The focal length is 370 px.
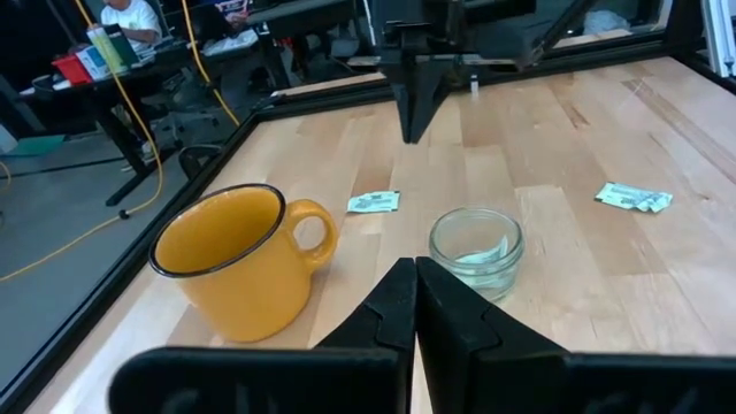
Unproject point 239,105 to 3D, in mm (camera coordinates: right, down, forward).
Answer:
(-867, -697, 2442)

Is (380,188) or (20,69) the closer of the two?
(380,188)

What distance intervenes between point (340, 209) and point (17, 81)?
4975 millimetres

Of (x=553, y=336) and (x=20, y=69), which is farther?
(x=20, y=69)

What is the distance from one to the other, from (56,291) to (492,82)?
2.40 m

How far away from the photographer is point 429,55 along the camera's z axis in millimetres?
329

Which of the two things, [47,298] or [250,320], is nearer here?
[250,320]

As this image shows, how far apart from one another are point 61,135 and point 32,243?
2.28 m

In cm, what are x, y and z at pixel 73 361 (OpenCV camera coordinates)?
(-28.3, 14.3, 34.9)

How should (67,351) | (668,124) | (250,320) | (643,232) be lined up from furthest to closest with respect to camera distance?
1. (668,124)
2. (67,351)
3. (643,232)
4. (250,320)

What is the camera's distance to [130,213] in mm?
2494

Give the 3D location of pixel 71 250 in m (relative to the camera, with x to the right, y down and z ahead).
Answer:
(-1.854, 0.241, 2.280)

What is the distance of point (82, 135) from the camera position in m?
4.10

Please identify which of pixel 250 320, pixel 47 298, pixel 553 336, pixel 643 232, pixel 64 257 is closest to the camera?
pixel 553 336

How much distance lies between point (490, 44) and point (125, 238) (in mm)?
2523

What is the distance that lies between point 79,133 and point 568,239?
5.12 m

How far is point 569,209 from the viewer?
369mm

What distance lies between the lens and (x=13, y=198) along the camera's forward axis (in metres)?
3.19

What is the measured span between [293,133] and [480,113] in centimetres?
32.6

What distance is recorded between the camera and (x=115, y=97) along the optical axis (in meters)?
2.54

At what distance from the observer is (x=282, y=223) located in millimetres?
293

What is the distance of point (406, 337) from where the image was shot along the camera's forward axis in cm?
6.2

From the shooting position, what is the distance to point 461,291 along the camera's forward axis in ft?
0.27
